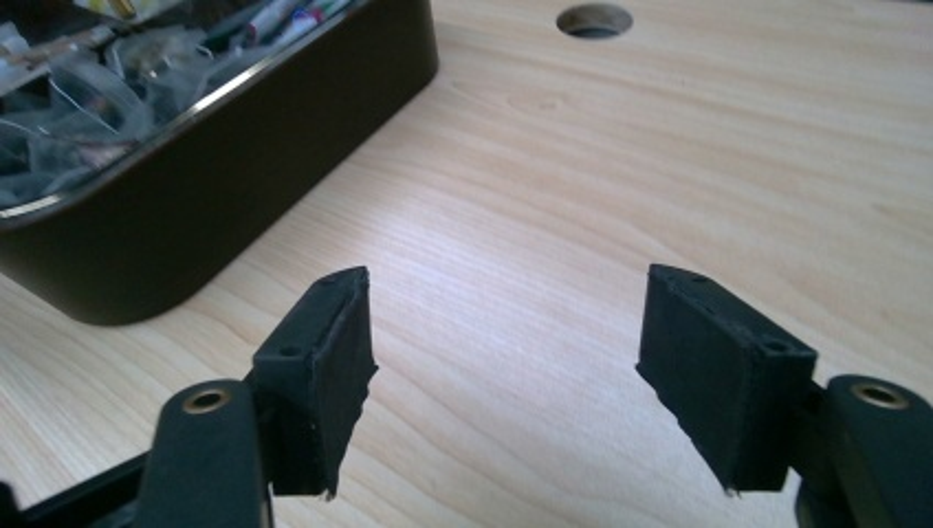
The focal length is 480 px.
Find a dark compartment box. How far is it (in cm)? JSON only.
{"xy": [115, 247], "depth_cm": 17.6}
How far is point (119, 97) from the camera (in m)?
0.226
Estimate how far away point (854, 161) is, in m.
0.221
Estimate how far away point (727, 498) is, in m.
0.144
